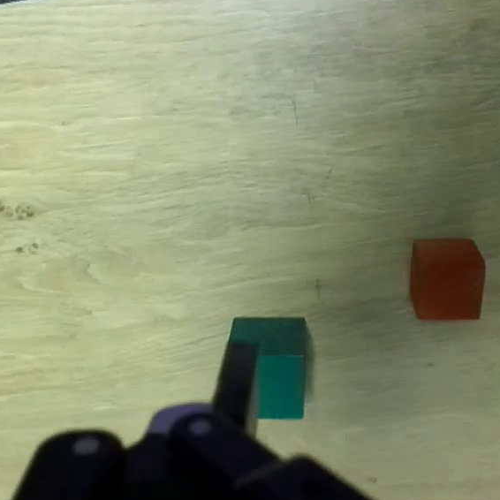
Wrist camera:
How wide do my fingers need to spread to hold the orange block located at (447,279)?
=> Approximately 4.6 cm.
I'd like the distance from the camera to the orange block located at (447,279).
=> Roughly 40.1 cm.
